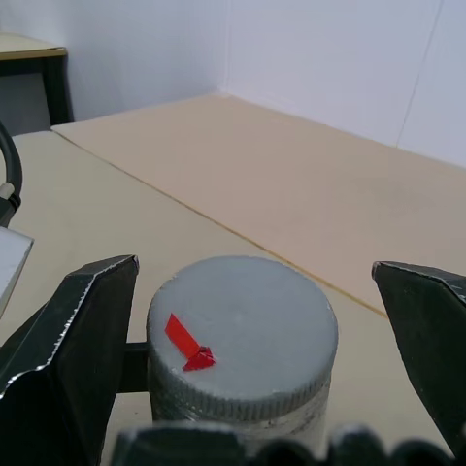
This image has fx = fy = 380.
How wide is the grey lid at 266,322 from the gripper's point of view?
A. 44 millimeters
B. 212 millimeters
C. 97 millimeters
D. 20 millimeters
A. 44 millimeters
